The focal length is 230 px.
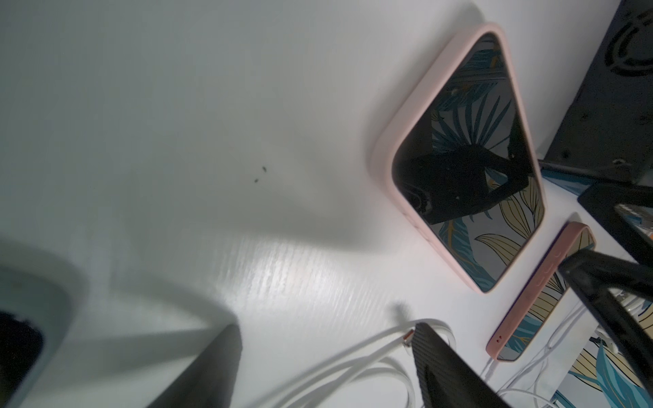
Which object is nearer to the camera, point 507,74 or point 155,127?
point 155,127

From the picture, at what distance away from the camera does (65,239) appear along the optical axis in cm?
6.2

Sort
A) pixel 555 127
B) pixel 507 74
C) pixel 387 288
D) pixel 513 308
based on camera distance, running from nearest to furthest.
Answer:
pixel 507 74, pixel 387 288, pixel 555 127, pixel 513 308

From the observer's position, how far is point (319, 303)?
11.0cm

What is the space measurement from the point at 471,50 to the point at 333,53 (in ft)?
0.18

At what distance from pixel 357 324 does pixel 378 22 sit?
13.2 cm

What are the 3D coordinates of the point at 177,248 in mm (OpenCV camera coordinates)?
(-48, 14, 75)

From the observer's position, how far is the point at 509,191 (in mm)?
131

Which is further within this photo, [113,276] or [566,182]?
[566,182]

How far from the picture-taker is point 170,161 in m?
0.07

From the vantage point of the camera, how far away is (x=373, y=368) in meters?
0.15

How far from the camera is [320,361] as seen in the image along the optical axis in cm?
12.4

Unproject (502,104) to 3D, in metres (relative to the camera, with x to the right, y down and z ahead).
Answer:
(0.081, -0.043, 0.105)

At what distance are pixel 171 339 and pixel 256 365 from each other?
4.0cm

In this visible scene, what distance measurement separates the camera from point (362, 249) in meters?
0.11

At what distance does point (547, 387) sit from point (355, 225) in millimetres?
635

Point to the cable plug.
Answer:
(408, 341)

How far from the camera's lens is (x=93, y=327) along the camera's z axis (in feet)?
0.23
